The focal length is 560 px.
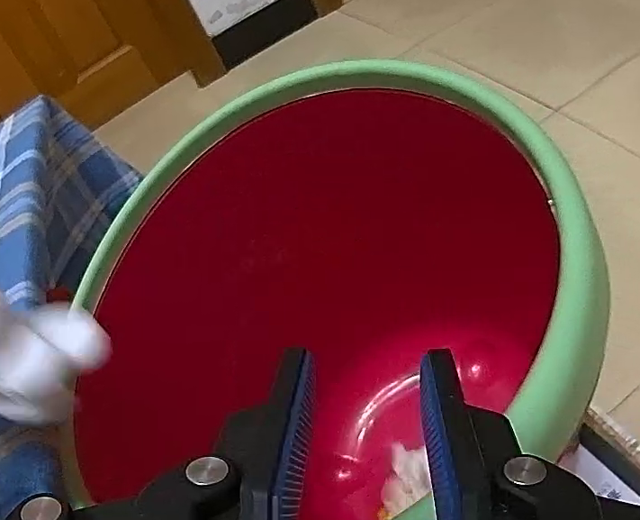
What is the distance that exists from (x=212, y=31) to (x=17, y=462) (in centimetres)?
160.0

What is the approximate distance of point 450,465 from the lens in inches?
3.28

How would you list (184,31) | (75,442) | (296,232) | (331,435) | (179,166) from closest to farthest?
(75,442), (179,166), (296,232), (331,435), (184,31)

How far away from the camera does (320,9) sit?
165.9cm

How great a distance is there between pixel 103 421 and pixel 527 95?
105.1 cm

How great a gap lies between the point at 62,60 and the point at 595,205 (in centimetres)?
161.2

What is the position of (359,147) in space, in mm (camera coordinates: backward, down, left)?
(-287, -59, -20)

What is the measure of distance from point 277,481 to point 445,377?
0.138 ft

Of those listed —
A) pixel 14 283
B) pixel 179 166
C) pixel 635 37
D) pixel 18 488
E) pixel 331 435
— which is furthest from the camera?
pixel 635 37

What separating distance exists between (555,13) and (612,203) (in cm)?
68.5

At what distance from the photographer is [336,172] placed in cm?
30.3

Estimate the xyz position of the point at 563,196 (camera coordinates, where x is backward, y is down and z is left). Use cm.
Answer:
(-16.5, -2.0, -7.8)

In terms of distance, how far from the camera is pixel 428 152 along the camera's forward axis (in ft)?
0.87

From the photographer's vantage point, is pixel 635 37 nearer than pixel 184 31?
Yes

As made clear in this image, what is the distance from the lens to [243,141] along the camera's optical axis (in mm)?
291

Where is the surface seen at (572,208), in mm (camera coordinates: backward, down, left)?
(-161, -15, -78)

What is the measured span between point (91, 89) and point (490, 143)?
1753 mm

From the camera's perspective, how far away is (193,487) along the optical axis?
7.7cm

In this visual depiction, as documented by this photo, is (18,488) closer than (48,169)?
Yes

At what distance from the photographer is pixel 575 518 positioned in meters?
0.07

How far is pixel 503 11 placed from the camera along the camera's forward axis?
131.3cm

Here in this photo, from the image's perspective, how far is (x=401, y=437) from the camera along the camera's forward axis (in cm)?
37.2

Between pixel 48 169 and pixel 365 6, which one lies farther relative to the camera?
pixel 365 6
